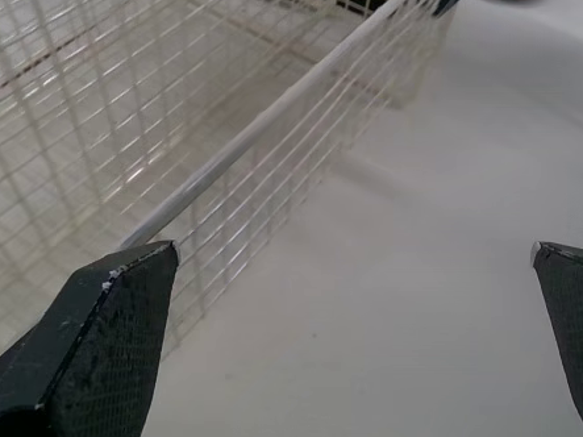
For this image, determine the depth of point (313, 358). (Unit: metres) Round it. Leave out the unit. 0.21
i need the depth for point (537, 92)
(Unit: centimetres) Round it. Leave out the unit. 32
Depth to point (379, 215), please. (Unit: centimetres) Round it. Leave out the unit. 25
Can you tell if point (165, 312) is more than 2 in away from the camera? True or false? True
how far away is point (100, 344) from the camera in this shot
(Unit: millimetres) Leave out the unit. 67
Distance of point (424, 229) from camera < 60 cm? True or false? True
